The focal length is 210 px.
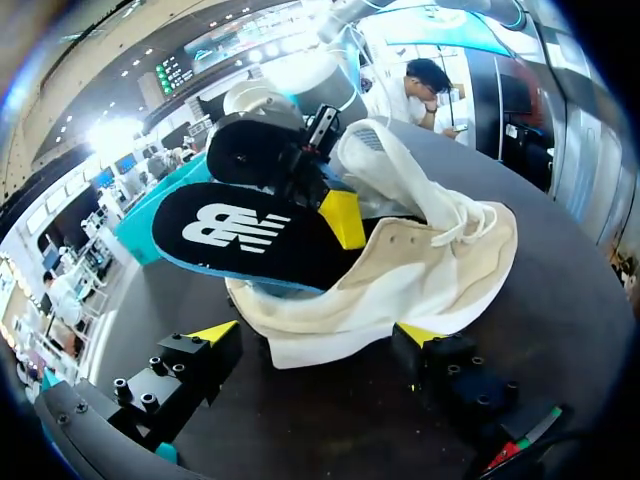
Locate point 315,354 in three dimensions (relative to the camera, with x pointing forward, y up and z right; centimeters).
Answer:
(14.7, -8.4, -0.2)

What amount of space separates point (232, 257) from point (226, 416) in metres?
0.174

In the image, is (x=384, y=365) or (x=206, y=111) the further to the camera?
(x=206, y=111)

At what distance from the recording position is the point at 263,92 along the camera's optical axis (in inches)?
8.38

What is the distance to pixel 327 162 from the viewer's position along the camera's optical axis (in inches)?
7.04

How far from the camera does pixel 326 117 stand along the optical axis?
0.498 ft

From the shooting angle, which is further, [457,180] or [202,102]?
[202,102]

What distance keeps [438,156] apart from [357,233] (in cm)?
40.6

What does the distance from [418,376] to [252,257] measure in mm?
98

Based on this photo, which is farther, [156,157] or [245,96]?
[156,157]

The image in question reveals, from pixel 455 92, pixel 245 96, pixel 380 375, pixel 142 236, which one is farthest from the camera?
pixel 455 92

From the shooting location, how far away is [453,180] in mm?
314

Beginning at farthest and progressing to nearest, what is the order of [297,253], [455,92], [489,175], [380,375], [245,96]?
[455,92], [489,175], [245,96], [380,375], [297,253]

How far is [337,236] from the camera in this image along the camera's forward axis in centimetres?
13.7

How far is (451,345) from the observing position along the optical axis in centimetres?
6.6

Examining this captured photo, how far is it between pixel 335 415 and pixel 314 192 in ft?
0.588

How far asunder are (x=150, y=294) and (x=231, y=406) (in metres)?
0.326

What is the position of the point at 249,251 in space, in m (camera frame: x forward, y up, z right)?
(0.107, -0.003, -0.036)

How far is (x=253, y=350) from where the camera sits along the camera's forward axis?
0.197 meters

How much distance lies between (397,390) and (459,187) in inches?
12.72

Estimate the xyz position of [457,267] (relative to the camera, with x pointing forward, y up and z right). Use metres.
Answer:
(0.130, -0.016, 0.102)

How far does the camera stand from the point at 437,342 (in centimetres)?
7.2

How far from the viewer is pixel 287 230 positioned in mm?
123
